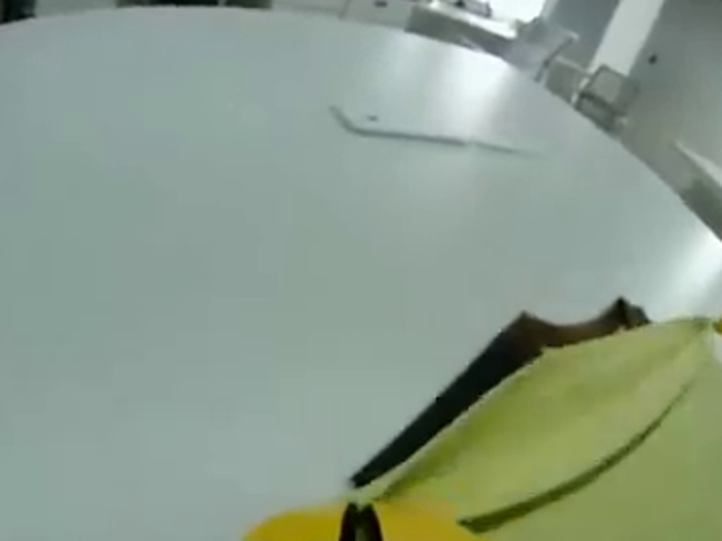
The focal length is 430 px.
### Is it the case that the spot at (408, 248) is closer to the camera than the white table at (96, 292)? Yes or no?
No.

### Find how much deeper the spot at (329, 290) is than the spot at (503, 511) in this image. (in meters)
0.076

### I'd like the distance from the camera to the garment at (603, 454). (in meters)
0.172

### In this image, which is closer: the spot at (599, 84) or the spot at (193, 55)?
spot at (193, 55)

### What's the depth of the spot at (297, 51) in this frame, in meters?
0.539

